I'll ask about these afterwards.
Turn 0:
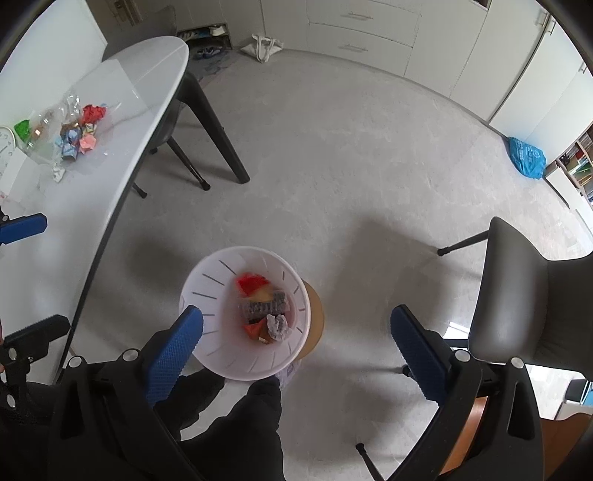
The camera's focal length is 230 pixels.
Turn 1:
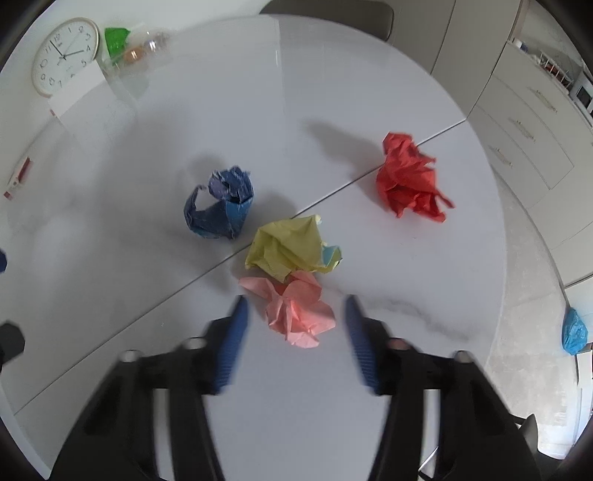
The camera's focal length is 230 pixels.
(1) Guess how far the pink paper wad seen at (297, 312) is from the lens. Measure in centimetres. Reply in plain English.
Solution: The pink paper wad seen at (297, 312) lies at roughly 11.4 centimetres from the camera.
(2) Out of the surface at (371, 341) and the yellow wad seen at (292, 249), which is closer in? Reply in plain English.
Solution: Between the surface at (371, 341) and the yellow wad seen at (292, 249), the one that comes first in depth is the surface at (371, 341).
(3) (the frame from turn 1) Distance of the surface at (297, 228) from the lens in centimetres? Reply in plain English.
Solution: The photo places the surface at (297, 228) at a depth of 13.5 centimetres.
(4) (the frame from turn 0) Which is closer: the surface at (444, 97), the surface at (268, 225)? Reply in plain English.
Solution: In the depth comparison of the surface at (444, 97) and the surface at (268, 225), the closer one is the surface at (268, 225).
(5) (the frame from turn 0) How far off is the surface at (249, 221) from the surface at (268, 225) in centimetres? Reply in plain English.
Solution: The vector from the surface at (268, 225) to the surface at (249, 221) has a length of 9.1 centimetres.
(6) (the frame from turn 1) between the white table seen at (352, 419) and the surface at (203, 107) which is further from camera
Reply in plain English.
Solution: For the white table seen at (352, 419) versus the surface at (203, 107), the deeper object is the surface at (203, 107).
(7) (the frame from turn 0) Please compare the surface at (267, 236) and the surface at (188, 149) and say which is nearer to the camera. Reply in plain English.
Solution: Comparing how far the surface at (267, 236) and the surface at (188, 149) are from the camera, the nearer is the surface at (267, 236).
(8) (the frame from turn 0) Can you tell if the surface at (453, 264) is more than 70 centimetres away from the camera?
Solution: Yep.
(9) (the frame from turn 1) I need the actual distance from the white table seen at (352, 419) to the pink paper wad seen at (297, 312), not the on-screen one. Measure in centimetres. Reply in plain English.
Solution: The distance separating the white table seen at (352, 419) and the pink paper wad seen at (297, 312) is roughly 8.6 centimetres.
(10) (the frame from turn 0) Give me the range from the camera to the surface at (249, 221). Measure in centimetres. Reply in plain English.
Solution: The camera is separated from the surface at (249, 221) by 100.6 centimetres.
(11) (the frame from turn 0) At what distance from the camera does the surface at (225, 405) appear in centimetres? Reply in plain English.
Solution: Seen from the camera, the surface at (225, 405) lies at a depth of 76.7 centimetres.
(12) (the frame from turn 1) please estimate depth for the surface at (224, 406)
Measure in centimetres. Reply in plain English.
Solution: By my estimate, the surface at (224, 406) is 11.5 centimetres from the camera.
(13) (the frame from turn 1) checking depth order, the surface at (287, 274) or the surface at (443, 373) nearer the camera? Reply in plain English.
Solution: Between the surface at (287, 274) and the surface at (443, 373), the one more in the foreground is the surface at (443, 373).
